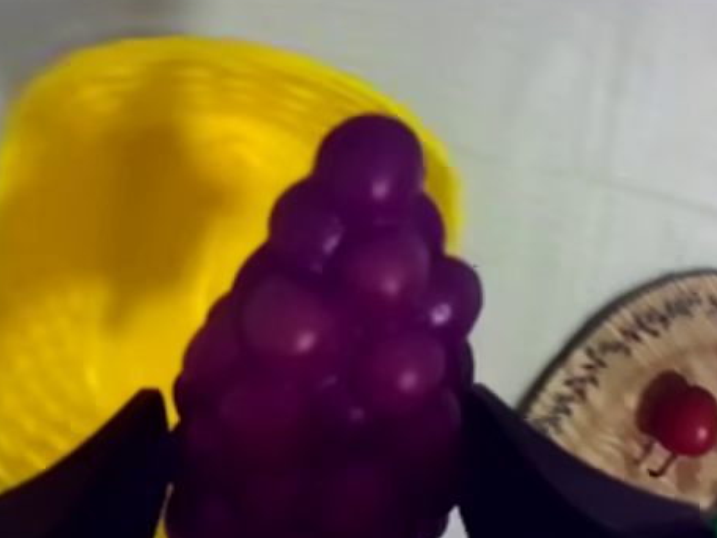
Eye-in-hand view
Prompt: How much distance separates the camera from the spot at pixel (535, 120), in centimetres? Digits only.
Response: 35.9

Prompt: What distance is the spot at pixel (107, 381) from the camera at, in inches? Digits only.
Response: 13.2

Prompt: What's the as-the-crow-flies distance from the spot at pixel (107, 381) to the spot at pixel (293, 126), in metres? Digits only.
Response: 0.183

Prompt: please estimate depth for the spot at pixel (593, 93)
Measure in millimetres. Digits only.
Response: 363

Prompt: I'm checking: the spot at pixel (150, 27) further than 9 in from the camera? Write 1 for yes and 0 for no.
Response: 1

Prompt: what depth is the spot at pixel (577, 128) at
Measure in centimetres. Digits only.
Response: 36.4

